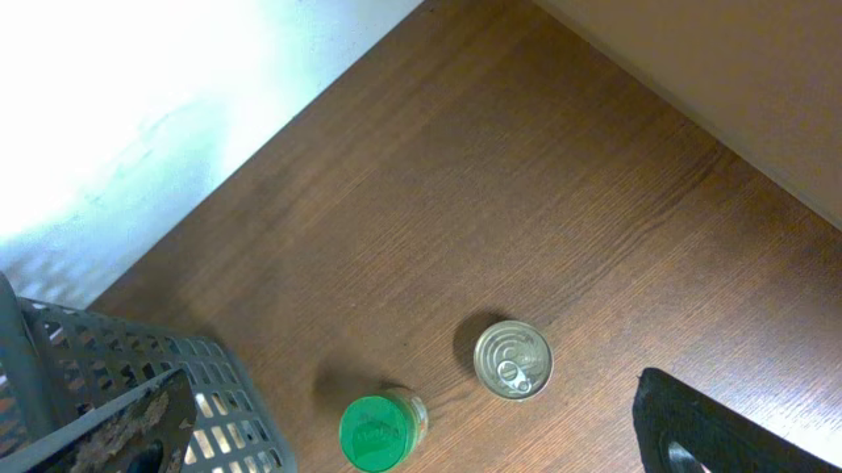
> Give the along-axis distance from the fingertip plane to the small round metal can near (x=513, y=354).
26.1 cm
> Is the small round metal can near (x=513, y=354) located on the left relative to the gripper in this image?
no
> i need the depth for the green-lidded jar near (x=384, y=425)
37.9 cm
> L/R offset to the green-lidded jar near (x=384, y=425) from the tips?
3.0 cm left
